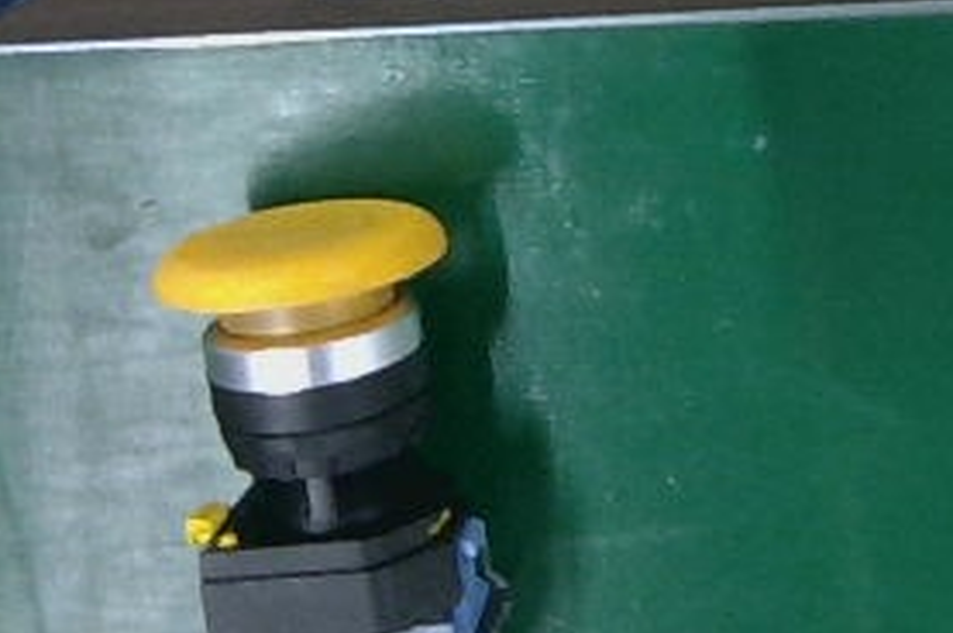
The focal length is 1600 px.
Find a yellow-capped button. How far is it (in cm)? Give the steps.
Location: (280, 270)
Opposite edges: (152, 286), (446, 249)
Size in the image = √((446 - 152)² + (286 - 249)²) = 296 px
True size ≈ 4.0 cm
Distance = focal length × true size / size in the image = 1600 × 4.0 / 296 = 21.6 cm
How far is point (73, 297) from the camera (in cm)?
23.6
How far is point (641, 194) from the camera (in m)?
0.233
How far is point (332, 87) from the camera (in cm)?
23.3
